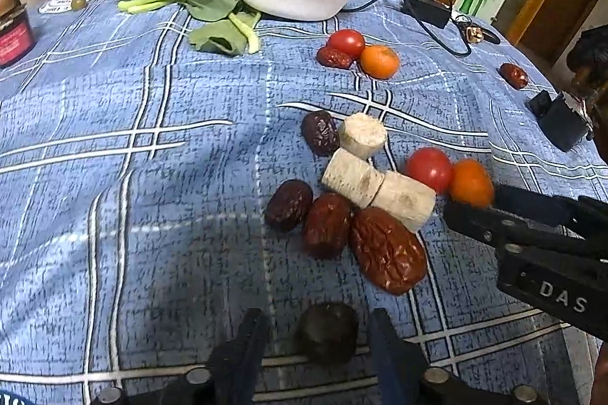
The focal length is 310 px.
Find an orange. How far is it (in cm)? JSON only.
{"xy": [472, 182], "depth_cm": 16.6}
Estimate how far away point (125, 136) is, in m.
0.155
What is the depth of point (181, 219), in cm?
13.9
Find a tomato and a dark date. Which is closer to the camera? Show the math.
Tomato: at (430, 169), depth ≈ 16.2 cm
Dark date: at (328, 331), depth ≈ 11.7 cm
Compare the depths: 11.7 < 16.2
Answer: dark date
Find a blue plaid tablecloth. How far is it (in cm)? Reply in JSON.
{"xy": [117, 198], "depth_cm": 12.0}
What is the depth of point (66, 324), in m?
0.102
